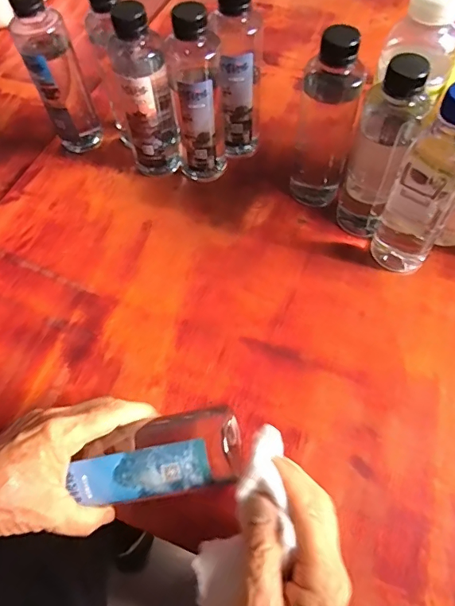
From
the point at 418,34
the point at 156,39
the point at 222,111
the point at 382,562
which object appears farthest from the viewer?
the point at 222,111

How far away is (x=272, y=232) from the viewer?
0.492 meters

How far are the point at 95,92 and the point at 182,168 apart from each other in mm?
199

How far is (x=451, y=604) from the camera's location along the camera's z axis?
0.321 meters

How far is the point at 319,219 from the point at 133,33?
0.257 m

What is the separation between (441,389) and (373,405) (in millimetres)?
62

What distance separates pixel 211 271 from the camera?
0.472 metres

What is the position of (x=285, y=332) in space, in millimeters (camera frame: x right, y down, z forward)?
(55, 27, 433)

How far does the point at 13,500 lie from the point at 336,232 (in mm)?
381

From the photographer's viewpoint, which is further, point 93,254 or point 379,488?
point 93,254

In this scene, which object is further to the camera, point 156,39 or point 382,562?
point 156,39

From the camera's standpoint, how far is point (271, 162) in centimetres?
54.5

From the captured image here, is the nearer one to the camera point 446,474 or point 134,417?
point 134,417

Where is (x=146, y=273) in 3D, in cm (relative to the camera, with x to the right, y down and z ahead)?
(-8.3, -3.1, 47.2)

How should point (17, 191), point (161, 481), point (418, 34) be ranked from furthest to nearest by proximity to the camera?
1. point (17, 191)
2. point (418, 34)
3. point (161, 481)

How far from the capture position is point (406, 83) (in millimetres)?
351

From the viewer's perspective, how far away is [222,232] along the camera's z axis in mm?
496

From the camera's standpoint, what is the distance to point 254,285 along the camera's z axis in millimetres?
460

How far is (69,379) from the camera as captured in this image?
0.417m

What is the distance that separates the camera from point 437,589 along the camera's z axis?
326mm

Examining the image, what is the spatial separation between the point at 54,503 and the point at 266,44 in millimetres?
654

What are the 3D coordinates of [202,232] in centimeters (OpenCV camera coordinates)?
(-2.7, -7.6, 49.7)

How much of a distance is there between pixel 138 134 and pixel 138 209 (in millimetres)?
80
